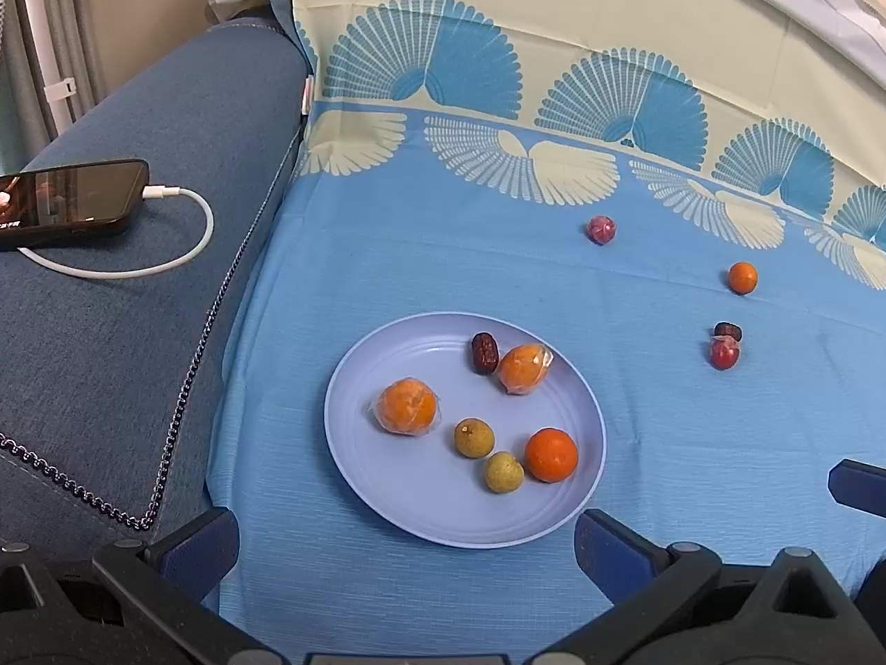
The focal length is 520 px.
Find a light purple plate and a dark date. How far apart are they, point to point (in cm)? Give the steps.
Light purple plate: at (412, 515), depth ~ 31.7 cm
Dark date: at (485, 353), depth ~ 39.1 cm
Gap in the image plane ~ 12.0 cm
Depth gap = 39.1 - 31.7 = 7.4 cm
Straight-line distance = sqrt(gap in the image plane**2 + depth gap**2) = sqrt(12.0**2 + 7.4**2) = 14.1 cm
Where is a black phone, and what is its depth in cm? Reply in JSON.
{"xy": [33, 209], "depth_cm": 23.0}
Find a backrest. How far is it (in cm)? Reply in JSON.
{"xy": [565, 14], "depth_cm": 52.0}
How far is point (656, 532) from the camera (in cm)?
32.4
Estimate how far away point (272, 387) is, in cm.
36.8
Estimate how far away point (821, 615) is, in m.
0.064
